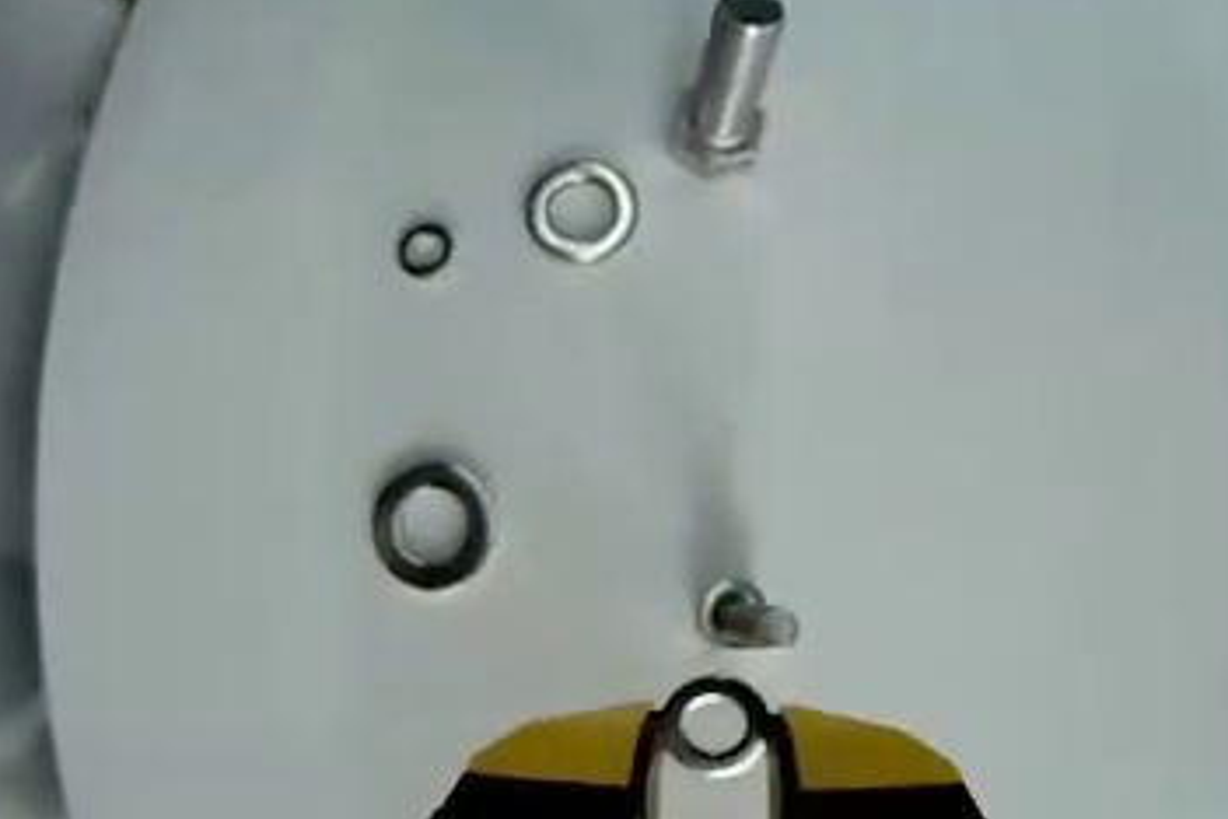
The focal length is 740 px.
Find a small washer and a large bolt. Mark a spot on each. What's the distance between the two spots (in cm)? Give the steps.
Small washer: pixel (589, 173), depth ≈ 22.9 cm
Large bolt: pixel (718, 127), depth ≈ 21.8 cm
Gap in the image plane ≈ 4.2 cm
Depth gap = 22.9 - 21.8 = 1.1 cm
Straight-line distance = √(gap in the image plane² + depth gap²) = √(4.2² + 1.1²) = 4.3 cm
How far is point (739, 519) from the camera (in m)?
0.207
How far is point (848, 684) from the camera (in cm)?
19.7
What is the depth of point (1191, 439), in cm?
23.0
